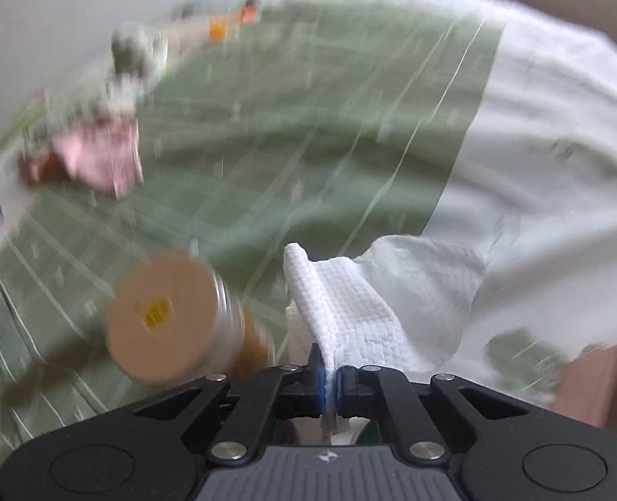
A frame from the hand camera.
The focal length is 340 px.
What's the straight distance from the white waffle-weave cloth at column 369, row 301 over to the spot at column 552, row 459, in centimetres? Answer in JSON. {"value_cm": 10.3}
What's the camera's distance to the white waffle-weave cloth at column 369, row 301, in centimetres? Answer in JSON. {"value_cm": 14.1}
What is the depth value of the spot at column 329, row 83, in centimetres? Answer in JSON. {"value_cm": 42.0}
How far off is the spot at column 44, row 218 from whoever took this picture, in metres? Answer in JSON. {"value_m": 0.369}
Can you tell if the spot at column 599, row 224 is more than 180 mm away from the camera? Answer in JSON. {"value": true}
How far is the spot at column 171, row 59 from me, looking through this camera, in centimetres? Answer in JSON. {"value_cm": 58.1}
